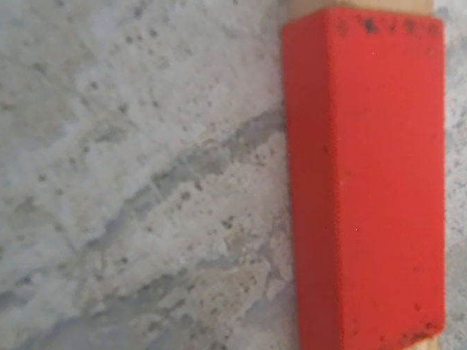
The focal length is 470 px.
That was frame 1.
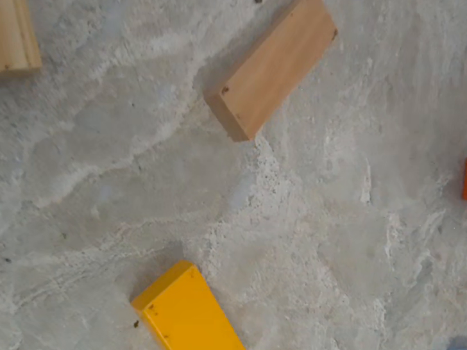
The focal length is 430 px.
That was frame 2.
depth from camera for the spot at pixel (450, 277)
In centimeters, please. 30.1 centimetres
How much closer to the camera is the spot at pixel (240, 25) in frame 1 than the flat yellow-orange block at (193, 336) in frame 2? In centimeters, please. 9.0 centimetres
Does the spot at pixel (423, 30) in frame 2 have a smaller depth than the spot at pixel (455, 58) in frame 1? No
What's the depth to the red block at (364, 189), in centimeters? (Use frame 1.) 7.8 centimetres
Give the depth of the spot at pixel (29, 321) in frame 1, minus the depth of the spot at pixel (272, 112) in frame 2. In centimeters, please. -13.2 centimetres
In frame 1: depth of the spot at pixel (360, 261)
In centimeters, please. 7.8 centimetres
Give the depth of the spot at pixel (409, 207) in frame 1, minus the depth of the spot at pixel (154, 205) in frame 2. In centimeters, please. -9.9 centimetres
